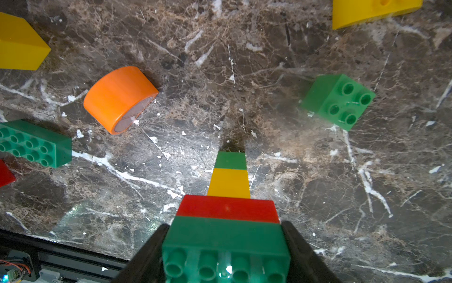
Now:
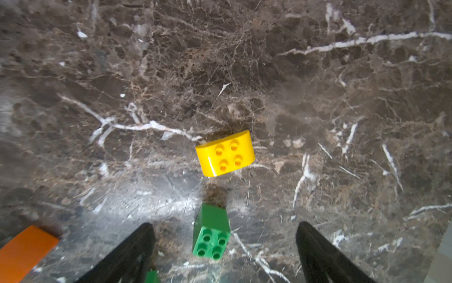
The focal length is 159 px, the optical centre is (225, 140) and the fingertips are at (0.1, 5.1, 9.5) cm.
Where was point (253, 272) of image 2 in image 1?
[350, 186]
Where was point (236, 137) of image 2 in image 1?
out of view
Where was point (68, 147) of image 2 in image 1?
out of view
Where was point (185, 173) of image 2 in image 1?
[309, 27]
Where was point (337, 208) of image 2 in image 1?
out of view
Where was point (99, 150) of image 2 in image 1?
out of view
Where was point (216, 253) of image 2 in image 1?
[351, 117]
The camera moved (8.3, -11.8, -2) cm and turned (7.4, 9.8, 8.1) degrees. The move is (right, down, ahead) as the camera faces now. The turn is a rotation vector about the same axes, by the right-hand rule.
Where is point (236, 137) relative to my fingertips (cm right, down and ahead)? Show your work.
In image 1: out of view, so can't triangulate
Depth by eye ≈ 16.5 cm
Right of the camera = (x - centre x) × depth / focal length = (236 - 225) × 16.5 / 159 = 1.1 cm
Down from the camera = (y - centre y) × depth / focal length = (137 - 140) × 16.5 / 159 = -0.3 cm
Offset = (right, down, depth) - fingertips = (1.1, -0.3, 16.5) - (0.1, 5.1, 9.5) = (1.0, -5.4, 7.0) cm
Between the fingers? no
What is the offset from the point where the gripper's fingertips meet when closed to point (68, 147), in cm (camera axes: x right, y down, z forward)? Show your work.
In image 1: out of view, so can't triangulate
Depth by eye ≈ 16.0 cm
Right of the camera = (x - centre x) × depth / focal length = (68 - 225) × 16.0 / 159 = -15.8 cm
Down from the camera = (y - centre y) × depth / focal length = (147 - 140) × 16.0 / 159 = 0.7 cm
Offset = (right, down, depth) - fingertips = (-15.8, 0.7, 16.0) - (0.1, 5.1, 9.5) = (-15.9, -4.4, 6.5) cm
Between the fingers? no
